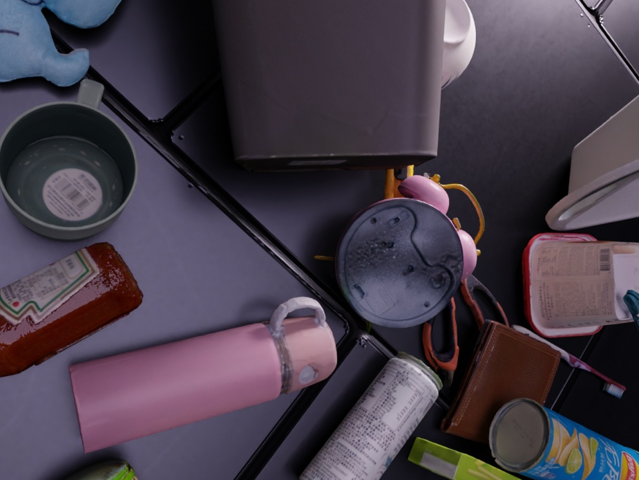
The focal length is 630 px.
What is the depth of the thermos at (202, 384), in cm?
50.2
